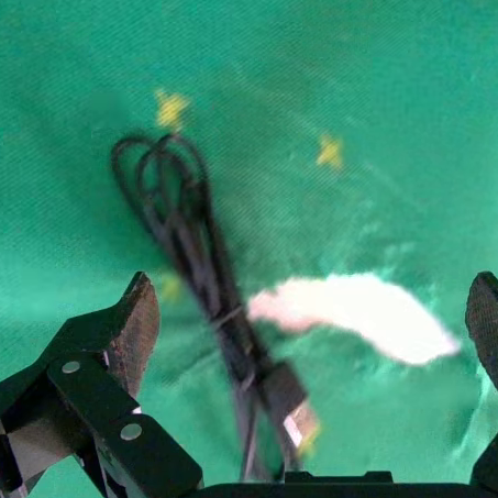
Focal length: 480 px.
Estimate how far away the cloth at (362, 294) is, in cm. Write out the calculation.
Physical span ~ 2.8 cm
Endpoints: (352, 333), (368, 272)
Apparent span = sqrt((368 - 352)**2 + (333 - 272)**2) = 63 px
Distance = focal length * physical span / apparent span = 480 * 2.8 / 63 = 21.3 cm
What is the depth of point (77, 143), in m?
0.178
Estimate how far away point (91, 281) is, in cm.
18.3
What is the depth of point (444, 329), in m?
0.226
